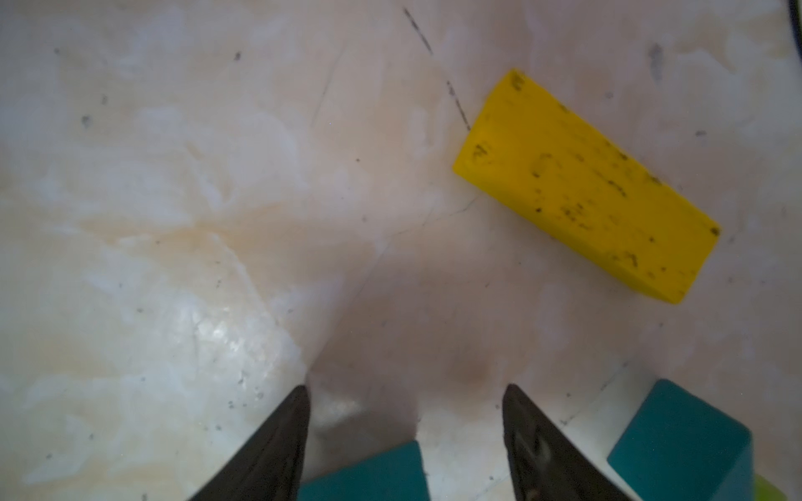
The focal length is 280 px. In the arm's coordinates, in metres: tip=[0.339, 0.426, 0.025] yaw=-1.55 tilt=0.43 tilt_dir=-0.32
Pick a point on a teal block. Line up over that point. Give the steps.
Teal block: pixel (681, 454)
Spot straight below the gripper: (399, 391)
Error right in the picture ~ 0.102 m
Error up in the picture ~ -0.020 m
Picture right, in the arm's axes = (cos(yaw), sin(yaw)) = (cos(-1.55), sin(-1.55)) = (0.021, -1.000)
Picture up, in the arm's axes = (-sin(yaw), cos(yaw)) = (1.000, 0.021)
Move = error right * picture right + error up * picture up = 0.102 * (0.021, -1.000) + (-0.020) * (1.000, 0.021) = (-0.018, -0.102) m
New position = tip + move = (0.339, 0.426) + (-0.018, -0.102) = (0.321, 0.324) m
Distance to move = sqrt((-0.018)**2 + (-0.102)**2) = 0.104 m
Lined up before the move (within 0.02 m)? 0.104 >= 0.02, so no
